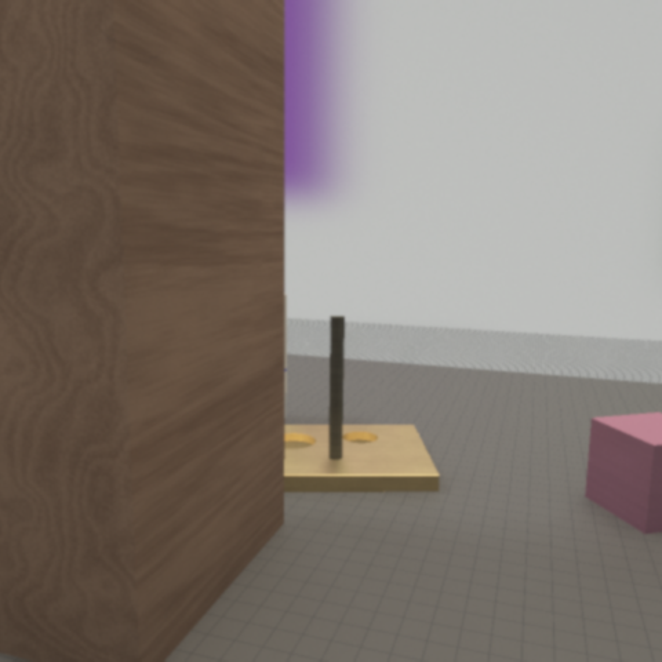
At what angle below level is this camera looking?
9°.

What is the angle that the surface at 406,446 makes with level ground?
0°.

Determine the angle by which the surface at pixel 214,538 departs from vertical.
0°.

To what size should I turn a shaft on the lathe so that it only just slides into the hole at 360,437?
0.7 inches.

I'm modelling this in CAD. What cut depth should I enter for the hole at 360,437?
0.2 inches.

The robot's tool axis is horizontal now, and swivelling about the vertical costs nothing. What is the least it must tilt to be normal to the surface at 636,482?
0°.

